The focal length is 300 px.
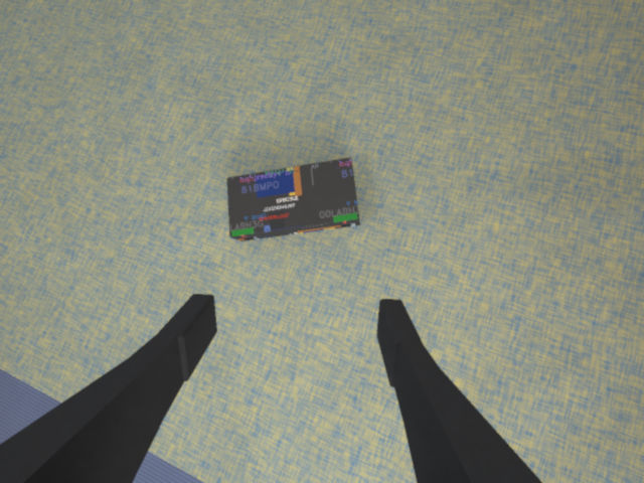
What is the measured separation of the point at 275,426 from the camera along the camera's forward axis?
0.355 metres

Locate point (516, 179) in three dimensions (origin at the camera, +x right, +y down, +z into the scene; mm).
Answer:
(230, -73, 360)

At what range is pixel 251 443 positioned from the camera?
0.356m

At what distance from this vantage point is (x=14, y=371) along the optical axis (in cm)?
41.7

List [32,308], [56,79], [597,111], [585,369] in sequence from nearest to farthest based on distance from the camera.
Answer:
[585,369] → [597,111] → [32,308] → [56,79]

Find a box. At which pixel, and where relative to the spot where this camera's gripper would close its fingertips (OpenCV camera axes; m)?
(293, 200), offset (-0.024, -0.078, 0.241)

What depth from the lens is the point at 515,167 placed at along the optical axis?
0.363 meters

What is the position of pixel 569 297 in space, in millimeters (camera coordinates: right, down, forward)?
(269, 61, 331)

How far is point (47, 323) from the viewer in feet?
1.385

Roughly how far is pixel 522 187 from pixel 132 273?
0.509 m

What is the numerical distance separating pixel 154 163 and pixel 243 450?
0.395 meters

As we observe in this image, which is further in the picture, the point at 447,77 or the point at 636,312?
the point at 447,77

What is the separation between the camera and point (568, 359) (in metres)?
0.322

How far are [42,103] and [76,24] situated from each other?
5.74 inches

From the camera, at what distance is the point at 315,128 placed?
1.348 feet

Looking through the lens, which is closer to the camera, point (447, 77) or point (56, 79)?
point (447, 77)

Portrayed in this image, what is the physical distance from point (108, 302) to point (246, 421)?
0.802ft

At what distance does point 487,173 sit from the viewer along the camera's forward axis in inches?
14.43
